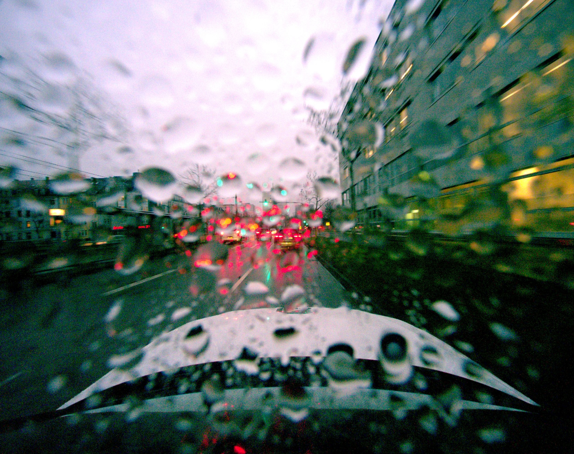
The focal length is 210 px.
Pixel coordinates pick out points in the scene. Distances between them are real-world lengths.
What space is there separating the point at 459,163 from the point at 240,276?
12912mm

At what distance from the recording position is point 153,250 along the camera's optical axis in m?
13.2

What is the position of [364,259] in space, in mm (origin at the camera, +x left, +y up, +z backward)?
(-2652, -1191, -7706)

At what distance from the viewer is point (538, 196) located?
9.67 meters

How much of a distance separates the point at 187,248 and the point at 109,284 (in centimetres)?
1025

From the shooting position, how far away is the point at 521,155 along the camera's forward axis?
28.3ft

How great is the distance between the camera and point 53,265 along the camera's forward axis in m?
7.49

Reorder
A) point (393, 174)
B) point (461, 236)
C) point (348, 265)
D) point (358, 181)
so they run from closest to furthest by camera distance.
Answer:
1. point (348, 265)
2. point (461, 236)
3. point (393, 174)
4. point (358, 181)

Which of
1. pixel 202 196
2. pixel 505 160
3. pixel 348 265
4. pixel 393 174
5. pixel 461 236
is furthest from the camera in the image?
pixel 202 196

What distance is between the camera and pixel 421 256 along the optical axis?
673 cm

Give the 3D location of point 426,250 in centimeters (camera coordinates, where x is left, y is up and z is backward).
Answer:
(-515, -94, -815)

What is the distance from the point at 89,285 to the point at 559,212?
15.7 meters

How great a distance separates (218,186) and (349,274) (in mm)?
18345

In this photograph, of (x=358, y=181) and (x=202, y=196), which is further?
(x=358, y=181)

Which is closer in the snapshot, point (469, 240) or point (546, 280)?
point (546, 280)

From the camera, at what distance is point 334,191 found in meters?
20.9

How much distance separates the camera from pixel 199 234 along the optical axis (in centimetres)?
2018

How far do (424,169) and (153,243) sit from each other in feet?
60.6

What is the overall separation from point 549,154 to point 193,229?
866 inches

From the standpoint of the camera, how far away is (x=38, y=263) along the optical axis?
706cm

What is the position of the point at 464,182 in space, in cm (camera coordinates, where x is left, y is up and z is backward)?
(-938, 230, -1161)

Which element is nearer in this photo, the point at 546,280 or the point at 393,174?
the point at 546,280

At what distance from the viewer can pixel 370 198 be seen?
2445 centimetres
